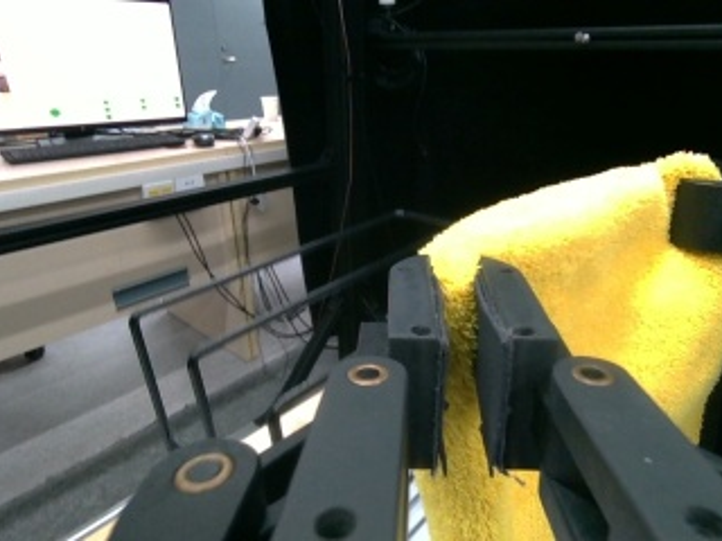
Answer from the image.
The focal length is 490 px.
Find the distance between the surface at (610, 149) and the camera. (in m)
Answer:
About 1.012 m
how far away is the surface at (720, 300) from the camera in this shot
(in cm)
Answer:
About 16.4 cm
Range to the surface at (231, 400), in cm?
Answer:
About 156.0 cm
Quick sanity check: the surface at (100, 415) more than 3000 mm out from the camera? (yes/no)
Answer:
No
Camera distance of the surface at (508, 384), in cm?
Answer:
About 7.6 cm
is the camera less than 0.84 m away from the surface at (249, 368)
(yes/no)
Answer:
No
